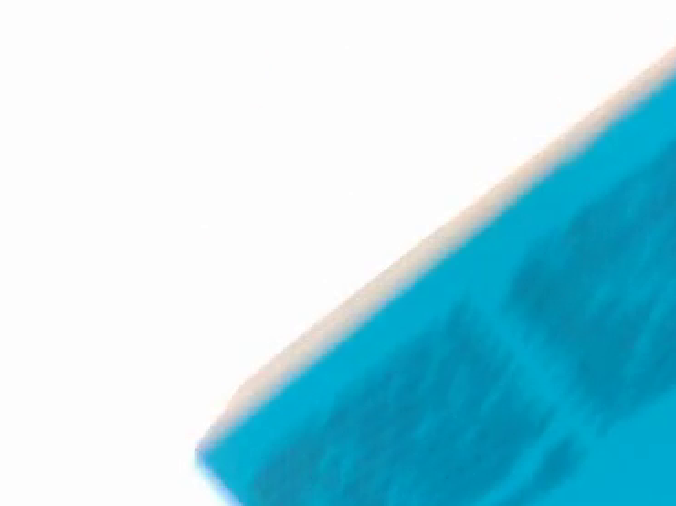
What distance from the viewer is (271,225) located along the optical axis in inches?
17.41

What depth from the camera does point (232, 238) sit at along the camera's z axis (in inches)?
17.34

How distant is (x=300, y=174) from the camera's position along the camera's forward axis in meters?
0.443

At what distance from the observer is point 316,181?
444 mm

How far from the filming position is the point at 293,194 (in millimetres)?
441
